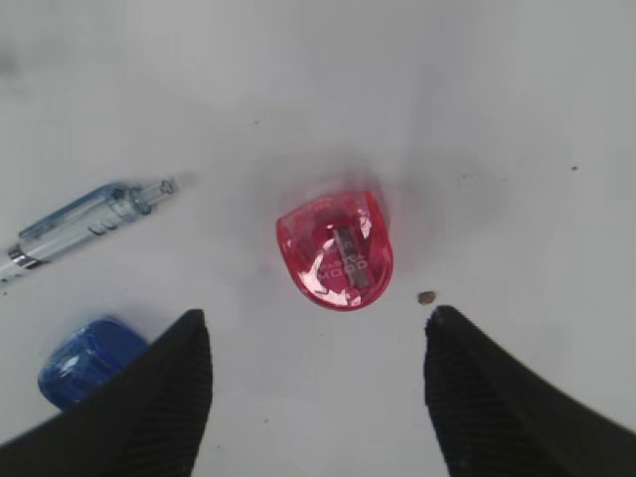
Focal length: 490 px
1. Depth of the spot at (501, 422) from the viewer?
3.0 inches
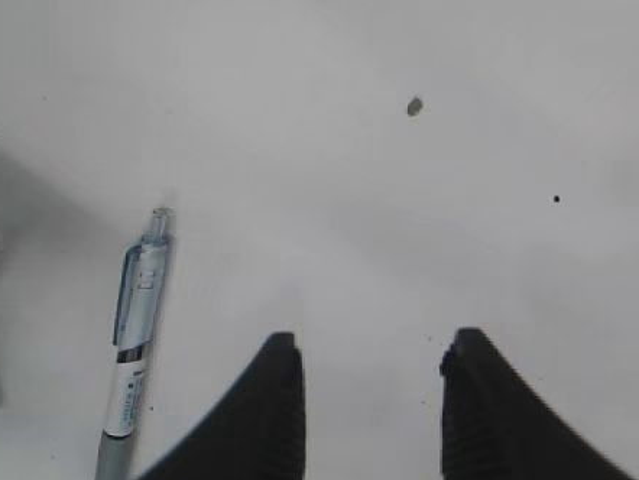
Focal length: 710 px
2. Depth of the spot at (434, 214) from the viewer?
10.6 inches
